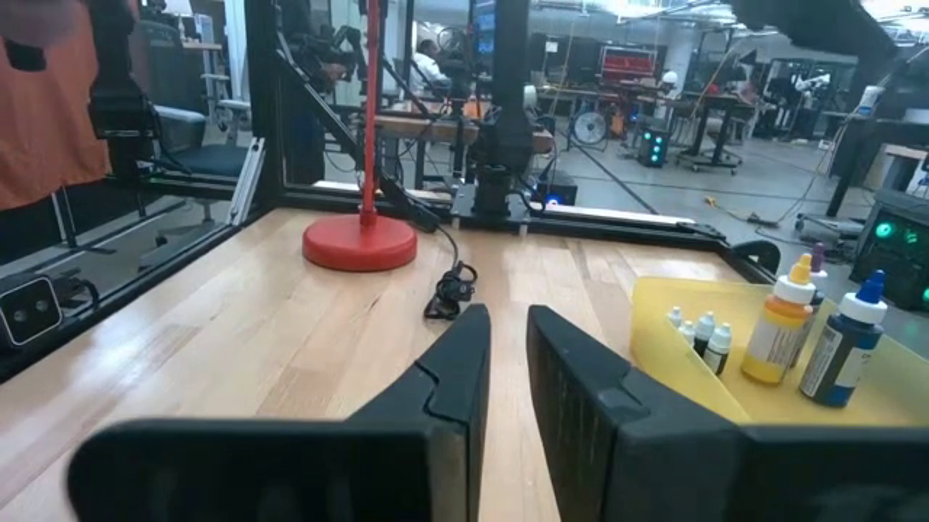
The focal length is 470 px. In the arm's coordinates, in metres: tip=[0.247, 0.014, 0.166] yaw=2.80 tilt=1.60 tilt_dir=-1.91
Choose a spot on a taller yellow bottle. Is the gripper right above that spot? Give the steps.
Taller yellow bottle: at (786, 312)
Where the gripper would land: below the image
Gap right in the image ≈ 0.271 m
Gap up in the image ≈ 0.266 m
Image right, in the arm's axes = (cos(yaw), sin(yaw)) = (cos(2.80), sin(2.80)) = (-0.942, 0.335)
Image up, in the arm's axes = (-sin(yaw), cos(yaw)) = (-0.335, -0.942)
Move = gap right * image right + gap up * image up = 0.271 * (-0.942, 0.335) + 0.266 * (-0.335, -0.942) = (-0.344, -0.160) m
Target = tip + move = (0.247, 0.014) + (-0.344, -0.160) = (-0.097, -0.146) m
Length of the move = sqrt((-0.344)^2 + (-0.160)^2) = 0.379 m
Lined up (within 0.02 m)? 0.379 >= 0.02, so no
